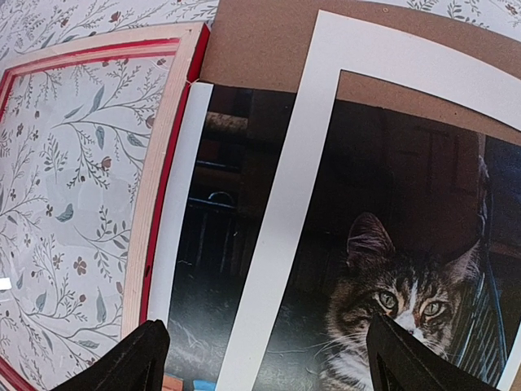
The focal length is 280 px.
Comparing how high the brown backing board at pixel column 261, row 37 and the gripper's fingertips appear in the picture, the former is higher.
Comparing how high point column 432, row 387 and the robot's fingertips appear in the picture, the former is lower.
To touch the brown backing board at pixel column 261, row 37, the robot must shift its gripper 0 centimeters to the left, 11 centimeters up and 16 centimeters forward.
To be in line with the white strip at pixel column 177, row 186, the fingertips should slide 6 centimeters to the left.
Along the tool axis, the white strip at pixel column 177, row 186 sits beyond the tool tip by 11 centimeters.
